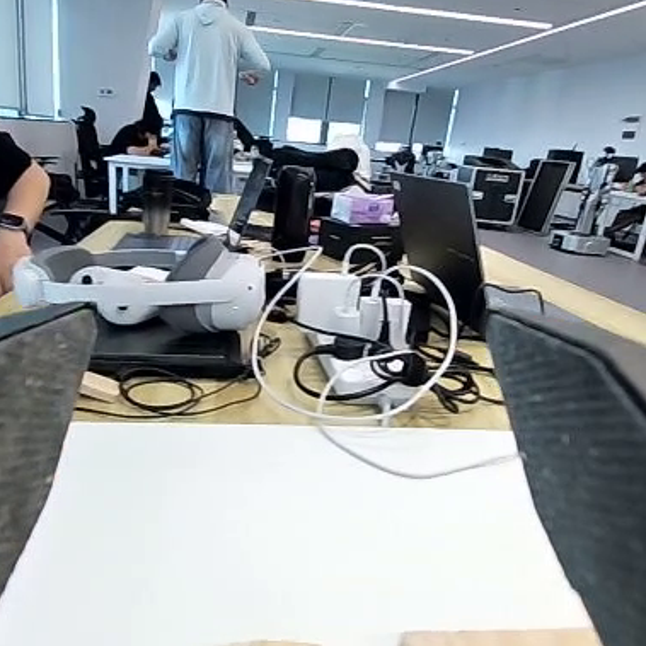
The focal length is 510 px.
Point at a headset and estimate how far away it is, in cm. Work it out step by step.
Position in the image: (210, 290)
Edges: (14, 284), (265, 284)
Span in pixels = 265 − 14 = 251 px
True span ≈ 27.9 cm
Depth = focal length × true span ÷ span in pixels = 510 × 27.9 ÷ 251 = 56.7 cm
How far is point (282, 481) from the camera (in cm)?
40.6
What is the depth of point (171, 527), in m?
0.345
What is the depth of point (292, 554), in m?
0.333
